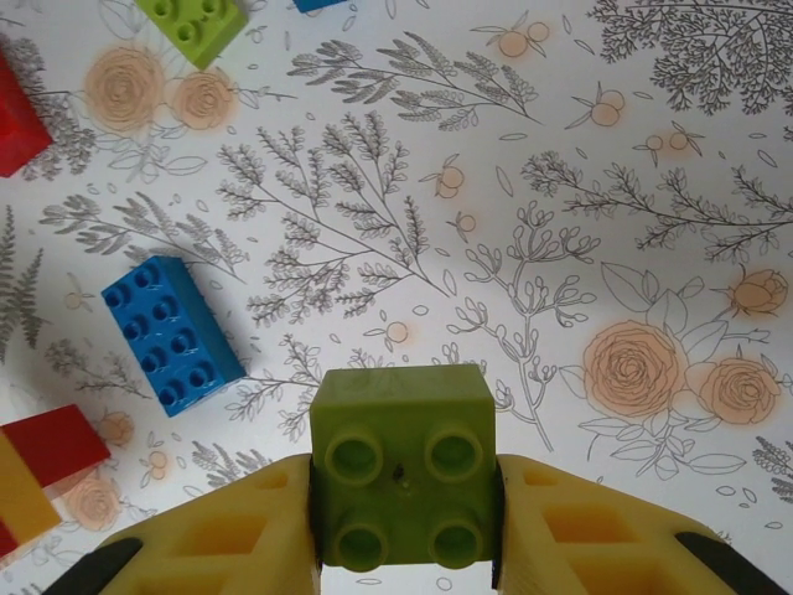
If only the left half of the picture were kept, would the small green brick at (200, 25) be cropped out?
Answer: no
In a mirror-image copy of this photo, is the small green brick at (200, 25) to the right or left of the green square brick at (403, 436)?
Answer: right
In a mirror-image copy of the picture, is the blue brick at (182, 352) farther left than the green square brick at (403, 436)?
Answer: no
